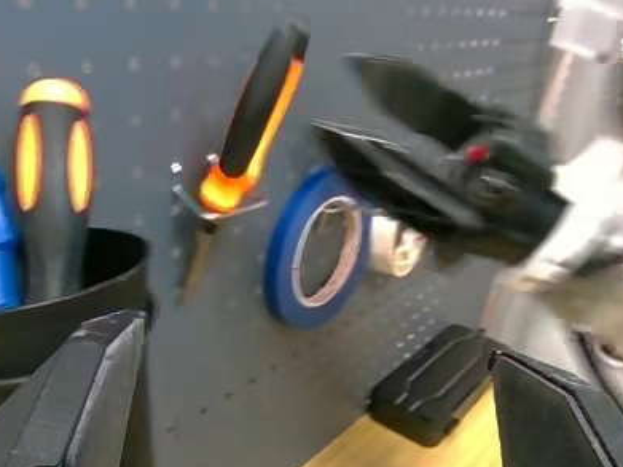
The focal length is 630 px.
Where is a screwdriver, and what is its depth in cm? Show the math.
Location: (53, 136)
Opposite edges: (16, 191), (91, 191)
Size in the image = 91 − 16 = 75 px
Physical size ≈ 2.7 cm
Distance = focal length × physical size / size in the image = 630 × 2.7 / 75 = 22.7 cm
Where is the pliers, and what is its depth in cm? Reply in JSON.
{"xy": [485, 203], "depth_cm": 31.0}
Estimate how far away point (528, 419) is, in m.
0.111
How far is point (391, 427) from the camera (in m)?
0.621
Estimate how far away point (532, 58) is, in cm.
63.0
